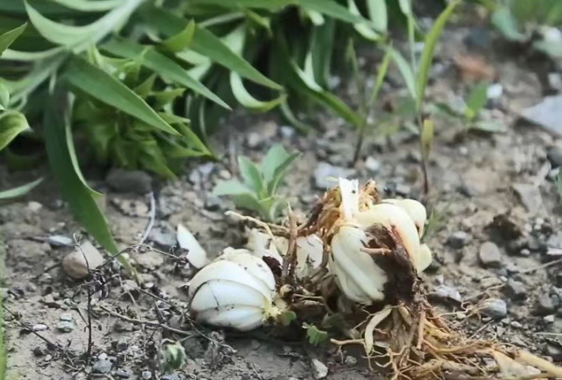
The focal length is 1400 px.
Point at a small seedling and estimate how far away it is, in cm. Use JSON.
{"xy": [259, 183], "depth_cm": 84.1}
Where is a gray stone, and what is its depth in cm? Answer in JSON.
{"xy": [129, 181], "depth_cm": 88.4}
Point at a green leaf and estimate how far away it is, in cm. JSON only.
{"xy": [73, 178], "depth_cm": 84.9}
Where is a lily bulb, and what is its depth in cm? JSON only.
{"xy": [233, 292], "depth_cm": 75.5}
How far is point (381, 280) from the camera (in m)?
0.74
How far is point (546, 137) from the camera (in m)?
0.95
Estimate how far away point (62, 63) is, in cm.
87.3
